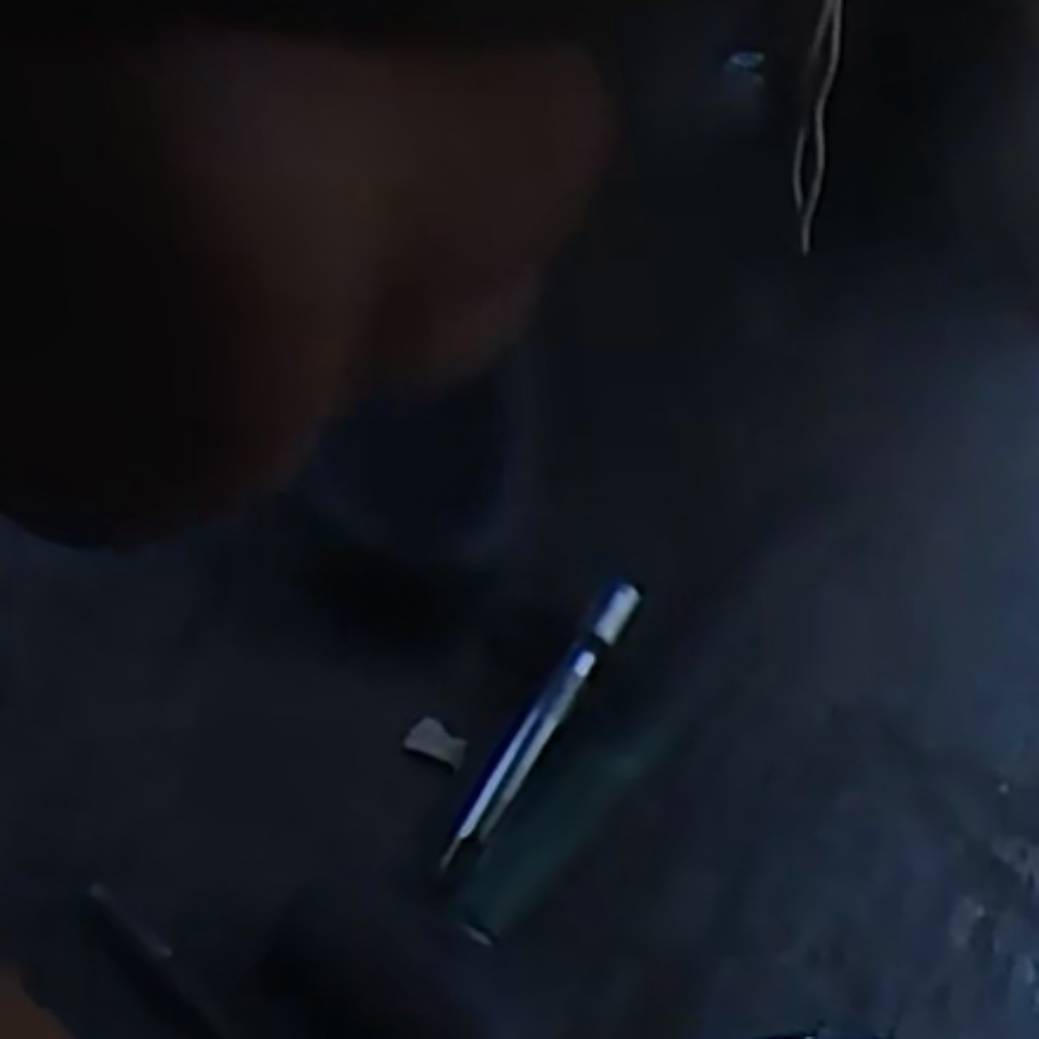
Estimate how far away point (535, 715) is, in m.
0.544
